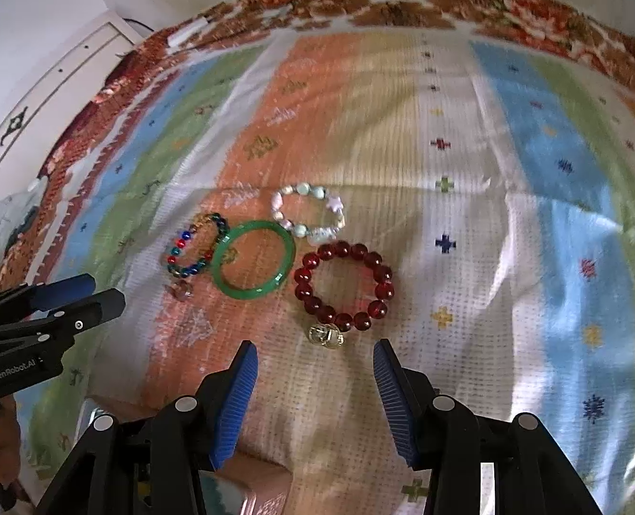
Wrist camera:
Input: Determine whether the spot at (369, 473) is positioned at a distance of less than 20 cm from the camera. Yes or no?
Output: Yes.
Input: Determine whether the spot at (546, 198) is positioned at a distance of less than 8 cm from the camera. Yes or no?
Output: No.
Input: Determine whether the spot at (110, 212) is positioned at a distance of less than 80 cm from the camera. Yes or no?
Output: Yes.
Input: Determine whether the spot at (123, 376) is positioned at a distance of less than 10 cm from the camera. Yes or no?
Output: No.
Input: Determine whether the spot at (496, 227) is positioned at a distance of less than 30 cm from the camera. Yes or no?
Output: Yes.
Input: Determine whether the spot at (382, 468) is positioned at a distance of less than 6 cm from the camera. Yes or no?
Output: No.
